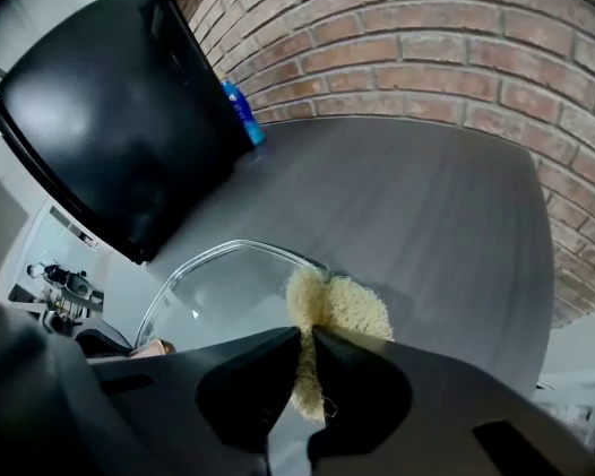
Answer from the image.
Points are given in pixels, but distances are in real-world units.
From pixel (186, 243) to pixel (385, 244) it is 0.322 m.
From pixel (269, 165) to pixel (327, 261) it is 0.261 m.
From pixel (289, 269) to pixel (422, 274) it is 0.125 m.
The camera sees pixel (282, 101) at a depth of 0.458 m.
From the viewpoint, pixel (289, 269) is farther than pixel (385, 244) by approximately 0.024 m.
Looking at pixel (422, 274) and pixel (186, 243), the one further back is pixel (186, 243).
